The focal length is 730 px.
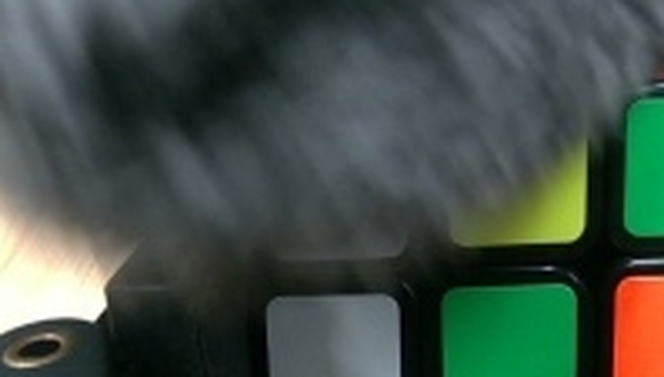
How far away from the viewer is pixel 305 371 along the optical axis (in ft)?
0.287

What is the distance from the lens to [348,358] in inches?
3.39

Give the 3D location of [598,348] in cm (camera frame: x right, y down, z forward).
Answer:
(3.2, 1.9, 8.2)

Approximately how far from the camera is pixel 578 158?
0.078 m

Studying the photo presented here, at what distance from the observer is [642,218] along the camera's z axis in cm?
8.0

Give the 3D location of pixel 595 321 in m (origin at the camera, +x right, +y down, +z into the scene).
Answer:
(0.031, 0.016, 0.082)

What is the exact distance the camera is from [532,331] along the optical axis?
8.3 cm

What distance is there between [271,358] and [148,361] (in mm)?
15

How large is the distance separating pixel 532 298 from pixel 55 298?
22.6 cm

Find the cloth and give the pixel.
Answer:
(301,28)

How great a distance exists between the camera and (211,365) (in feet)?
0.258

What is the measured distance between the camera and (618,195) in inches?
3.12

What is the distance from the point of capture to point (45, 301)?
27.1 centimetres

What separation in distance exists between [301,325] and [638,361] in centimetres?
4.1

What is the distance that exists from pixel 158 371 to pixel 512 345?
0.040 metres
